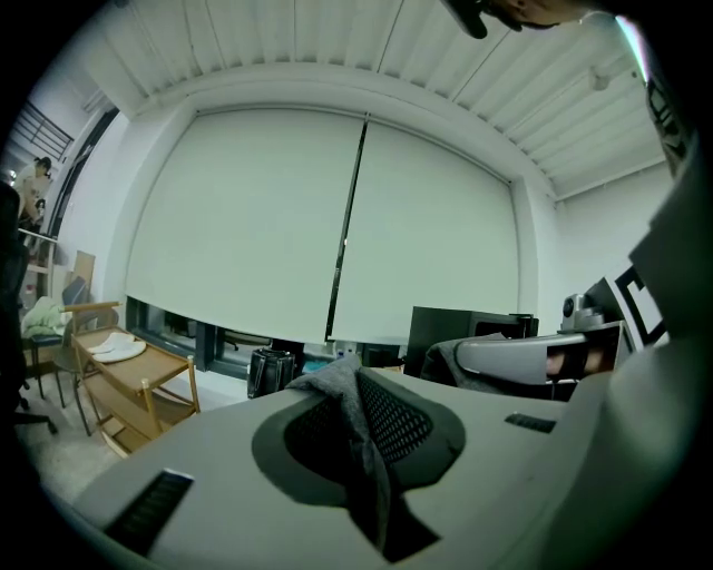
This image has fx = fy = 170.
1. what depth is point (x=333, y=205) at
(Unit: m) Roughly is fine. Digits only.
0.97
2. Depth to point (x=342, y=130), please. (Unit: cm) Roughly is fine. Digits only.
101
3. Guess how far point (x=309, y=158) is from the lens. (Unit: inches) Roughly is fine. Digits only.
38
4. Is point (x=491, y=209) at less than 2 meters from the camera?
yes
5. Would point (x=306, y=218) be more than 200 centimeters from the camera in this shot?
no
